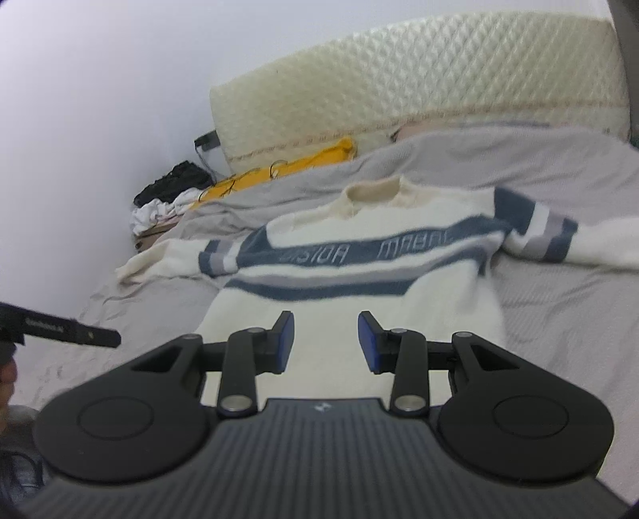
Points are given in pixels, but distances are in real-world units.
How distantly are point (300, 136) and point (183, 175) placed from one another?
676mm

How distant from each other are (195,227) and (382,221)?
61.1 cm

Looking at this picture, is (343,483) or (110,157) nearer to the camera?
(343,483)

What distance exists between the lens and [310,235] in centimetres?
66.1

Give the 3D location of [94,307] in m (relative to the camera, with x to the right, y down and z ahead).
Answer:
(-0.677, 0.176, 0.656)

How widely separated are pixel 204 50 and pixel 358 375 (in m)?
1.50

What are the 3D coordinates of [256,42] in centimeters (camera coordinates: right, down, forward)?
(-30.6, -90.2, 105.1)

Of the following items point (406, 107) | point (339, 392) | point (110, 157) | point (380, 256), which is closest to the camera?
point (339, 392)

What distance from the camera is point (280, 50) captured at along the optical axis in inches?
41.17

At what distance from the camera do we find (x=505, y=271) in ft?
1.27

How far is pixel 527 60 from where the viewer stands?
70.5 cm

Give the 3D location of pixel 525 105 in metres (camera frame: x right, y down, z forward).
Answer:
(0.712, -0.508, 0.786)

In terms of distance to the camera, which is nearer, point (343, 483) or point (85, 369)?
point (343, 483)

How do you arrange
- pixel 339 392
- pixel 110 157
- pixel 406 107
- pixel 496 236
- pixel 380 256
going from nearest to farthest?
pixel 339 392, pixel 496 236, pixel 380 256, pixel 406 107, pixel 110 157

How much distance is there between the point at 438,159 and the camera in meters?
0.72

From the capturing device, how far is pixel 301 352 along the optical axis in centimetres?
36.4

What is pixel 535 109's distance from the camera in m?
0.78

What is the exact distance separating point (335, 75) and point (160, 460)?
1167mm

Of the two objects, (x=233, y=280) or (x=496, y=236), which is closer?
(x=496, y=236)

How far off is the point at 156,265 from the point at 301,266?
1.554 feet

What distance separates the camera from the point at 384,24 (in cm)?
88.2

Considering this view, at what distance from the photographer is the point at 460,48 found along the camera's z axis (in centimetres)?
78.2

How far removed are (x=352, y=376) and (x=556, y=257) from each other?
1.137 ft
